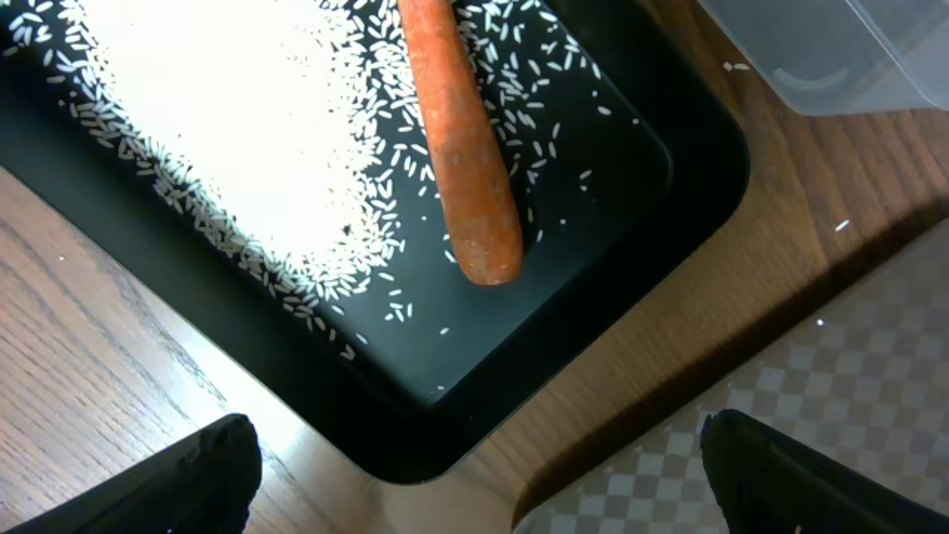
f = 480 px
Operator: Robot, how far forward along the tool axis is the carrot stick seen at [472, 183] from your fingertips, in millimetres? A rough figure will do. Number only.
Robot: 105
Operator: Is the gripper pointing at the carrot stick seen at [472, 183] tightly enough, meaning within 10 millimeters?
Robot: No.
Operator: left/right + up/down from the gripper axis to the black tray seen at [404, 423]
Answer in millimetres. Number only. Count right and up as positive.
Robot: -33, -88
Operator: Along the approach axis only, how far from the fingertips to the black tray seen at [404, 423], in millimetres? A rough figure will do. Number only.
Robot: 95
